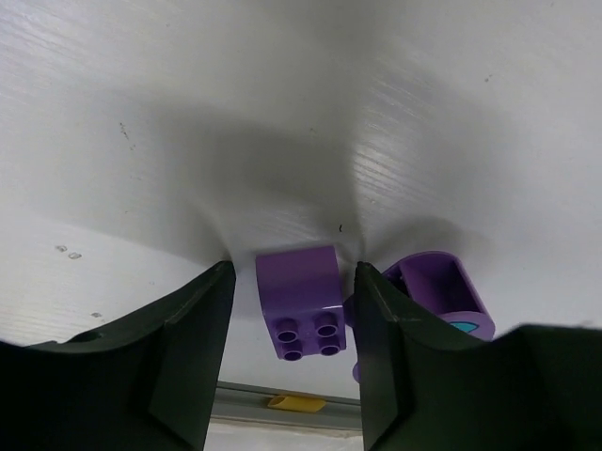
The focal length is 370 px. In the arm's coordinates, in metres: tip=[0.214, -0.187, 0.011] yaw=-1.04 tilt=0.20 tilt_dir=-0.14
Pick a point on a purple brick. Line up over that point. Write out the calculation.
Purple brick: at (301, 311)
Where the gripper would land: (285, 270)
Gap right in the picture: about 0.005 m
Gap up in the picture: about -0.002 m
Picture right, in the arm's axes = (cos(yaw), sin(yaw)) = (cos(-1.04), sin(-1.04)) = (0.506, -0.862)
Picture up, in the arm's axes = (-sin(yaw), cos(yaw)) = (0.862, 0.506)
Move = gap right * picture right + gap up * picture up = 0.005 * (0.506, -0.862) + (-0.002) * (0.862, 0.506) = (0.001, -0.005) m
New position = tip + move = (0.214, -0.187) + (0.001, -0.005) = (0.215, -0.192) m
Length of the move = sqrt(0.001^2 + (-0.005)^2) = 0.005 m
Already lined up (within 0.02 m)? 0.005 < 0.02, so yes
